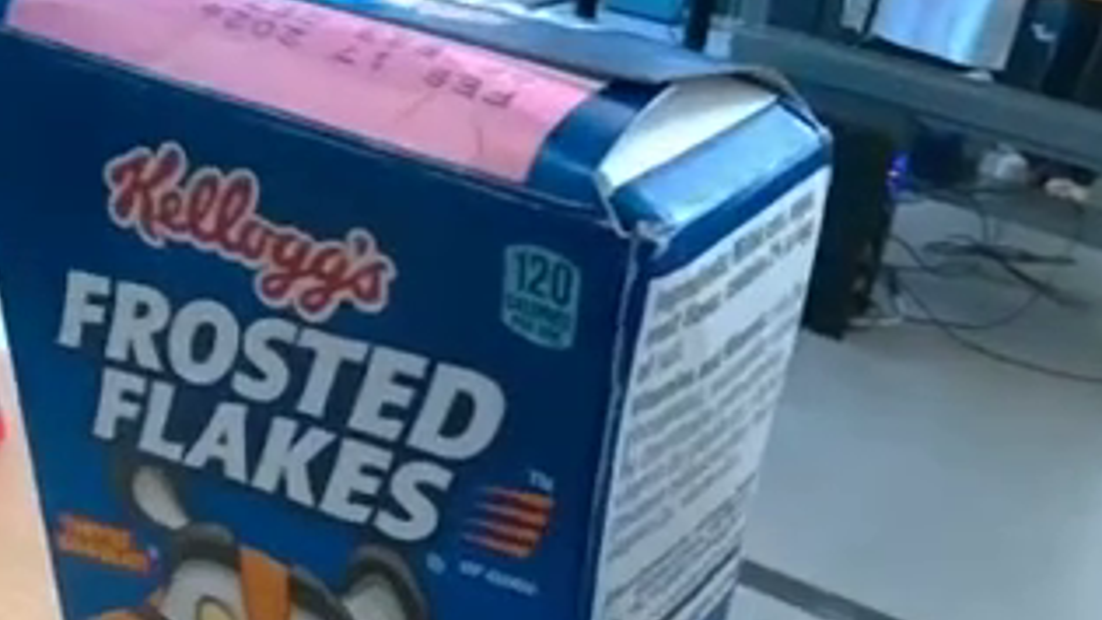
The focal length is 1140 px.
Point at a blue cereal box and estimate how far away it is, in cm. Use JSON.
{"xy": [407, 222], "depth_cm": 8.8}
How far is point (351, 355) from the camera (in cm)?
9.6
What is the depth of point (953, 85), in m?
2.653
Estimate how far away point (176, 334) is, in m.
0.105
